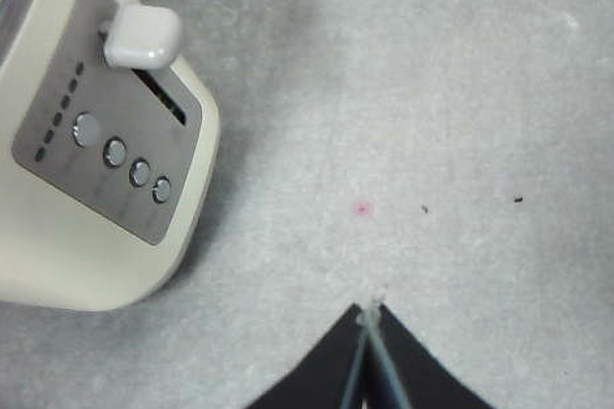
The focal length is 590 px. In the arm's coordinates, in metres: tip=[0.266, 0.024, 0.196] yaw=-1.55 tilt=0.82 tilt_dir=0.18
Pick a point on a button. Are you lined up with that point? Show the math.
Button: at (86, 130)
Where the gripper would land if lowered vertically: (434, 404)
Error right in the image: about -0.126 m
Error up in the image: about 0.091 m
Image right, in the arm's axes = (cos(yaw), sin(yaw)) = (cos(-1.55), sin(-1.55)) = (0.021, -1.000)
Image up, in the arm's axes = (-sin(yaw), cos(yaw)) = (1.000, 0.021)
Move = error right * image right + error up * image up = -0.126 * (0.021, -1.000) + 0.091 * (1.000, 0.021) = (0.088, 0.128) m
New position = tip + move = (0.266, 0.024) + (0.088, 0.128) = (0.354, 0.152) m
Length of the move = sqrt(0.088^2 + 0.128^2) = 0.155 m
Lined up (within 0.02 m)? 0.155 >= 0.02, so no
